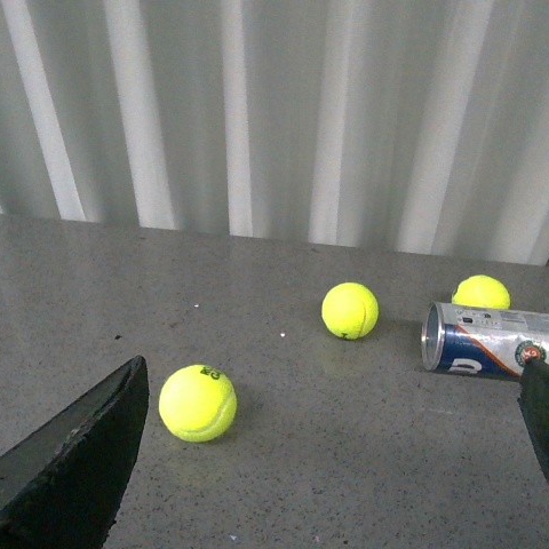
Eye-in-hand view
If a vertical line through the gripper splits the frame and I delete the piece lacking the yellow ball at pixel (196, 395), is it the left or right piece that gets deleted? right
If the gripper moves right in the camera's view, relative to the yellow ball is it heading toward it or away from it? away from it
